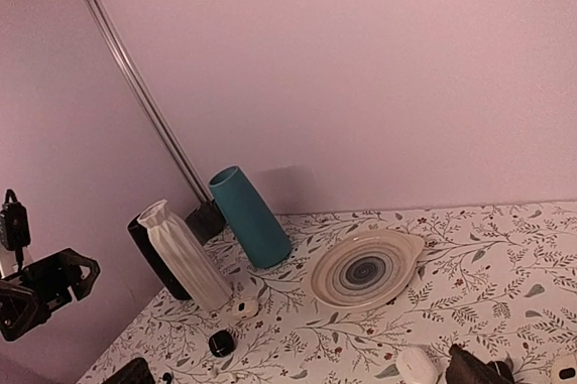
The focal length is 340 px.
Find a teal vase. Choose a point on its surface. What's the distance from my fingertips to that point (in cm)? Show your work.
Where the fingertips would meet: at (300, 378), depth ≈ 9.3 cm
Teal vase: at (264, 240), depth ≈ 68.8 cm
Ahead = object depth - fingertip depth = 68.8 - 9.3 = 59.5 cm
Right of the fingertips ≈ -6.4 cm
Down from the fingertips ≈ 2.4 cm
Total distance = √(ahead² + right² + down²) = √(59.5² + (-6.4)² + 2.4²) = 59.9 cm
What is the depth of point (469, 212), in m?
0.574
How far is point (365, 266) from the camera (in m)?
0.577
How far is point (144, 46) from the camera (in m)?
0.785
